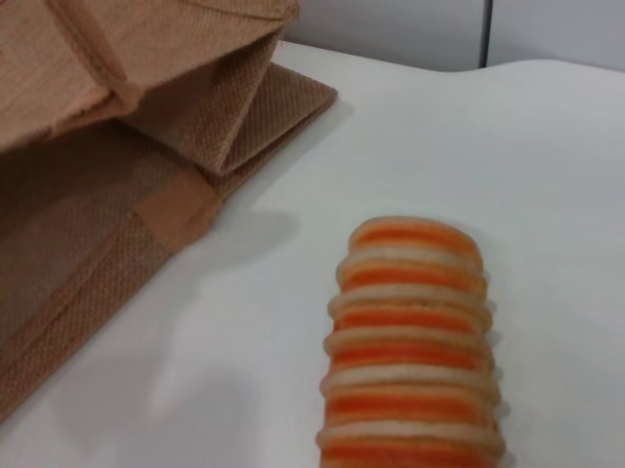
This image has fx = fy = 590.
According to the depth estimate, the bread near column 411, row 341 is 0.208 metres from the camera.
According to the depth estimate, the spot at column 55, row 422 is 0.249 metres from the camera.
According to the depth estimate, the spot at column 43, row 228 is 0.302 metres from the camera.
